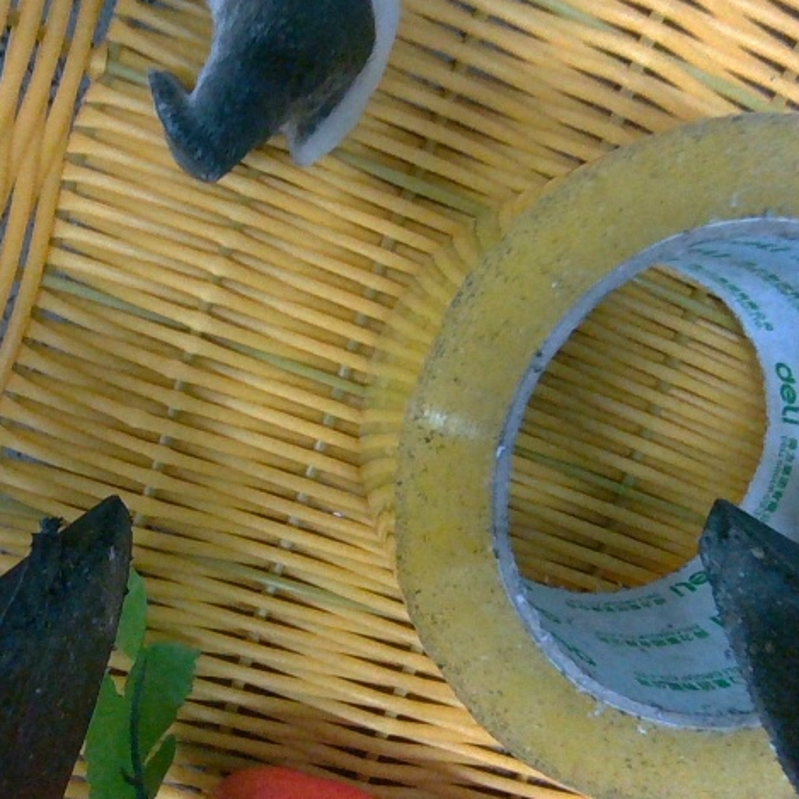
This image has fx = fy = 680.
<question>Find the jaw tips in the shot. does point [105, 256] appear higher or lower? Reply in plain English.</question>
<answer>Point [105, 256] is higher in the shot.</answer>
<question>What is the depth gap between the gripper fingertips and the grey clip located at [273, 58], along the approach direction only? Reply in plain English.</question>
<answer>Only counting the approach direction, the grey clip located at [273, 58] is forward of the fingertip plane by 0.028m.</answer>
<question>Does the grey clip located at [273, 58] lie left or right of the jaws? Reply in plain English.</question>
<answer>The grey clip located at [273, 58] is positioned to the gripper's left.</answer>
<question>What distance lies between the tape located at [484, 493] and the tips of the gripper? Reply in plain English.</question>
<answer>Straight-line range from the fingertips to the tape located at [484, 493]: 0.012m.</answer>
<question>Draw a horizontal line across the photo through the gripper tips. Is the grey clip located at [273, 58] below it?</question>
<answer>No.</answer>
